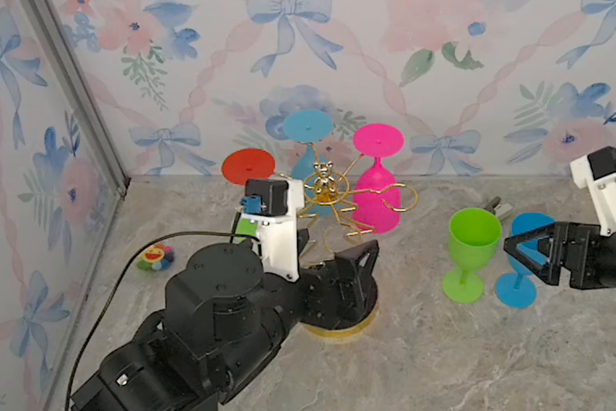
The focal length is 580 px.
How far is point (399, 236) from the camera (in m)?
1.141
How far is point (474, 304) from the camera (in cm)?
104.4
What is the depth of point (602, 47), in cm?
103.9
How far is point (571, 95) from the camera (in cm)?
111.6
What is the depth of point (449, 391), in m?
0.940
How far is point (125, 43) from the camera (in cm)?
102.3
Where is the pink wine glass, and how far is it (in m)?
(377, 191), 0.809 m
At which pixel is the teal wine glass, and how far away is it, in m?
(307, 127), 0.881 m
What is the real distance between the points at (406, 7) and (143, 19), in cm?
44.6
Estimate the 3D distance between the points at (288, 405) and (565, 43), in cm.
78.0
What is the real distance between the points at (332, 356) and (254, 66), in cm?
53.8
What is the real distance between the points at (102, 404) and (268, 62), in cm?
76.9
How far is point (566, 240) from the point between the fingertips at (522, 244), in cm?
9.7
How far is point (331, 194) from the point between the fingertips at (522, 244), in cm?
27.6
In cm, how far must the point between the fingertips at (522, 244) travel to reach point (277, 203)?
31.6
